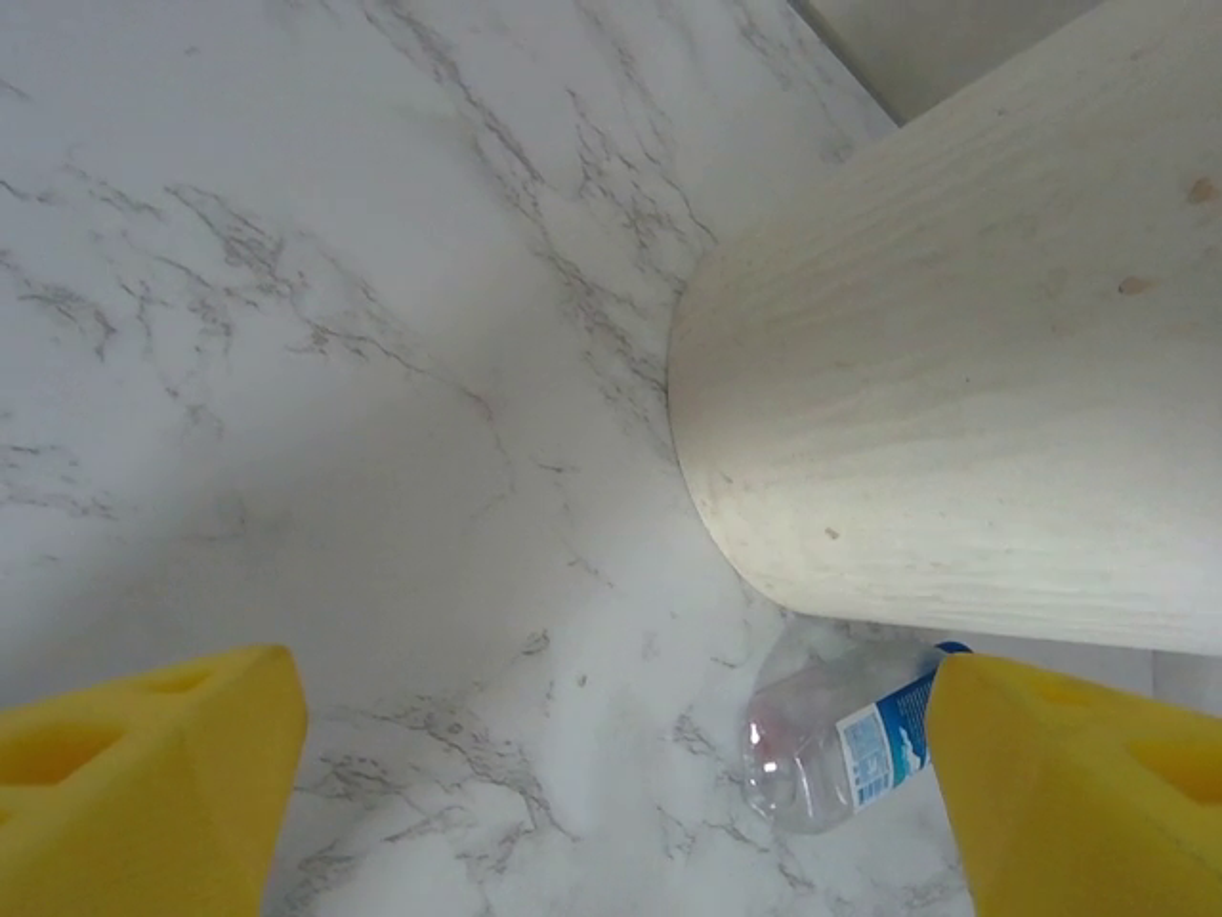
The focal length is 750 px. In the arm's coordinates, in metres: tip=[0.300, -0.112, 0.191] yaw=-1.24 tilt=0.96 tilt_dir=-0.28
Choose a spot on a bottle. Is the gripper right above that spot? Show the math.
Bottle: pixel (841, 746)
Spot straight below the gripper: (253, 640)
Gap right in the picture ≈ 0.227 m
Gap up in the picture ≈ -0.044 m
Picture right, in the arm's axes = (cos(yaw), sin(yaw)) = (cos(-1.24), sin(-1.24)) = (0.325, -0.946)
Picture up, in the arm's axes = (-sin(yaw), cos(yaw)) = (0.946, 0.325)
Move = gap right × picture right + gap up × picture up = 0.227 × (0.325, -0.946) + (-0.044) × (0.946, 0.325) = (0.032, -0.229) m
New position = tip + move = (0.300, -0.112) + (0.032, -0.229) = (0.332, -0.341) m
Length of the move = √(0.032² + (-0.229)²) = 0.231 m
Lined up (within 0.02 m)? 0.231 ≥ 0.02, so no
